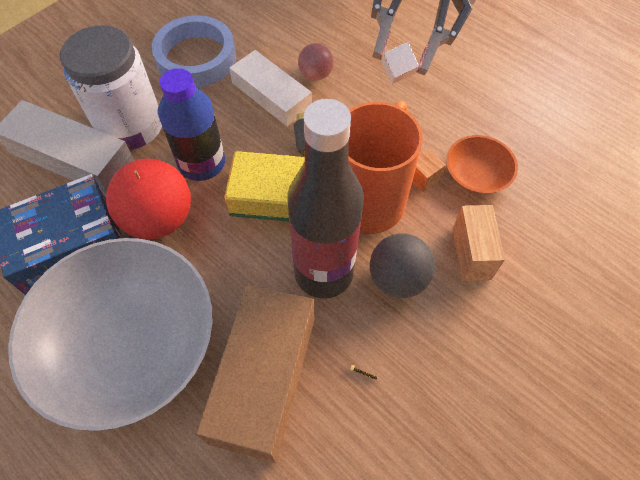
1. Where along the depth axis is the sponge located at [261, 185], counting from the camera?
a. 22 inches
b. 38 inches
c. 65 inches
a
2. Which is closest to the camera between the block located at [399, 63] and the point at [208, 407]?
a. the block located at [399, 63]
b. the point at [208, 407]
b
3. If I'm looking through this camera, how far away is the point at [10, 255]?
a. 4 inches
b. 20 inches
c. 9 inches
b
4. Would you say the point at [238, 21] or the point at [18, 341] is farther from the camera?
a. the point at [18, 341]
b. the point at [238, 21]
b
5. From the camera, how far is the bottle located at [190, 126]?
a. 21 inches
b. 6 inches
c. 3 inches
d. 11 inches
a
6. I'd like to know the distance between the sponge located at [261, 185] and the bottle located at [190, 126]. In inches, please.
4 inches
7. i need the depth for the point at [424, 470]
a. 12 inches
b. 18 inches
b
